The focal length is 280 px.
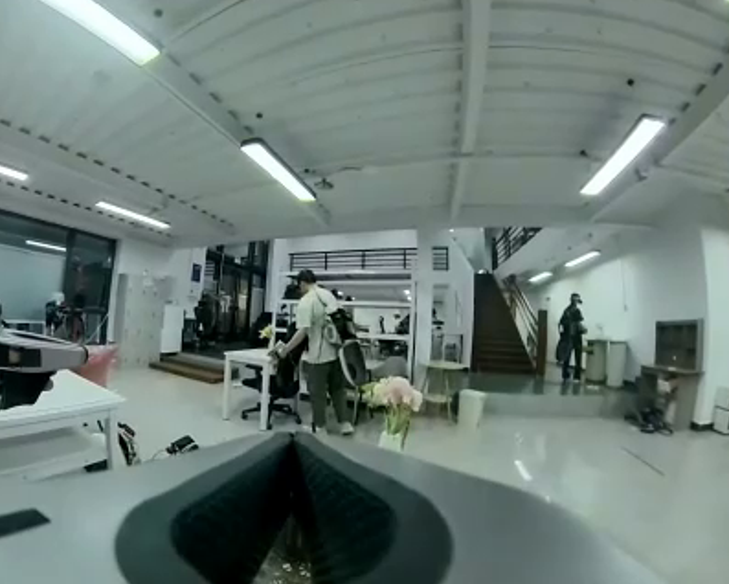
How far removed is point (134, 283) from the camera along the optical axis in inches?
158.06

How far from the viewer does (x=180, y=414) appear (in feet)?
8.010

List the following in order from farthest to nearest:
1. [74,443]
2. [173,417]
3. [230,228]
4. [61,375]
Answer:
[230,228], [173,417], [61,375], [74,443]

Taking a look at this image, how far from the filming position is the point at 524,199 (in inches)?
143.15

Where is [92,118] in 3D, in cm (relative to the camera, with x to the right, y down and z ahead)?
(-231.4, -164.7, 149.4)

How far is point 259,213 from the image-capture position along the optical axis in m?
4.219

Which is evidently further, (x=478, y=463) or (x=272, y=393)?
(x=272, y=393)

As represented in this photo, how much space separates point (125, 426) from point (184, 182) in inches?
119.59

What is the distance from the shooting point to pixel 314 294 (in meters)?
2.743

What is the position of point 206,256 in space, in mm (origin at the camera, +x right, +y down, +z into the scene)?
(-2955, -712, 4662)

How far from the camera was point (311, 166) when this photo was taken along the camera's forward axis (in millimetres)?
2949

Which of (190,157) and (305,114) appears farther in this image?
(190,157)

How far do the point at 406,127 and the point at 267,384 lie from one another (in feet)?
9.076

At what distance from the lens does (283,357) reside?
2.645 meters

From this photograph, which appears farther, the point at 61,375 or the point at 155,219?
the point at 155,219

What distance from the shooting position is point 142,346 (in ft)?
13.657

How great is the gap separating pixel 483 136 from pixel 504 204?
1665 millimetres

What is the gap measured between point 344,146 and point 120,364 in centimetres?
516.6

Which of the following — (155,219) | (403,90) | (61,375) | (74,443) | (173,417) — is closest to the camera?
(74,443)

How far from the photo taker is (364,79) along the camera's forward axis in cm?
178.4

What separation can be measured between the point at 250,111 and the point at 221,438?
9.606 ft

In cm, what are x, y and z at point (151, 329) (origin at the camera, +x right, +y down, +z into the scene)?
(-413.1, 74.5, 437.1)

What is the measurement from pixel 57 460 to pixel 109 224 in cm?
501.0
